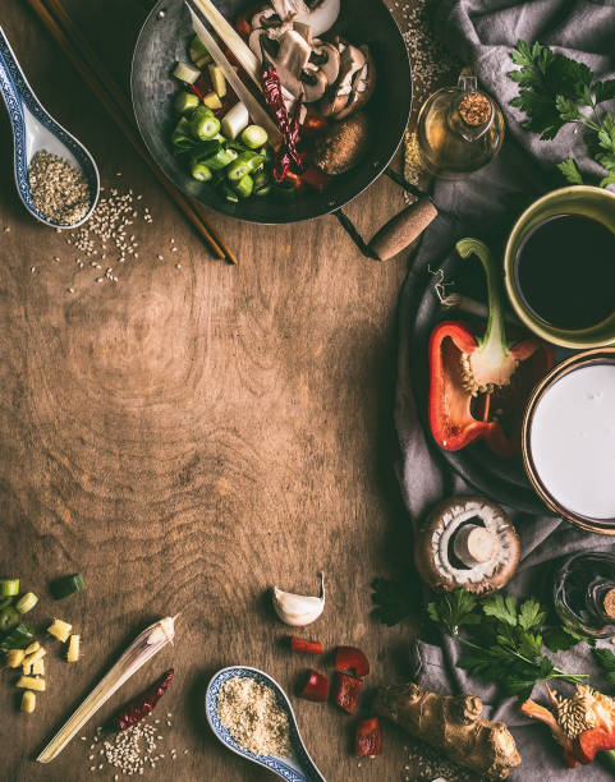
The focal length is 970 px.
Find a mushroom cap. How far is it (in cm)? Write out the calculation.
Position in the image: (443, 543)
Edges: (414, 544), (519, 550)
Span in the image = √((519 - 414)² + (550 - 544)²) = 105 px
Actual span ≈ 5.6 cm
Depth = focal length × actual span / span in the image = 970 × 5.6 / 105 = 51.7 cm
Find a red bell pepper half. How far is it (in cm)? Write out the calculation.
Position in the image: (482, 375)
Edges: (477, 438), (487, 249)
Span in the image = √((487 - 477)² + (438 - 249)²) = 189 px
Actual span ≈ 9.8 cm
Depth = focal length × actual span / span in the image = 970 × 9.8 / 189 = 50.3 cm
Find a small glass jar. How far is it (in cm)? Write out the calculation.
Position in the image: (459, 129)
Edges: (441, 178), (476, 77)
Span in the image = √((476 - 441)² + (178 - 77)²) = 107 px
Actual span ≈ 5.6 cm
Depth = focal length × actual span / span in the image = 970 × 5.6 / 107 = 50.8 cm
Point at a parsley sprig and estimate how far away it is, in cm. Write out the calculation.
Position in the image: (500, 639)
Edges: (439, 597), (581, 682)
Span in the image = √((581 - 439)² + (682 - 597)²) = 165 px
Actual span ≈ 8.7 cm
Depth = focal length × actual span / span in the image = 970 × 8.7 / 165 = 51.1 cm
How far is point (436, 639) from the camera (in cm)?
52.7
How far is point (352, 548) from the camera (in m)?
0.531
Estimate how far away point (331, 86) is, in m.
0.494
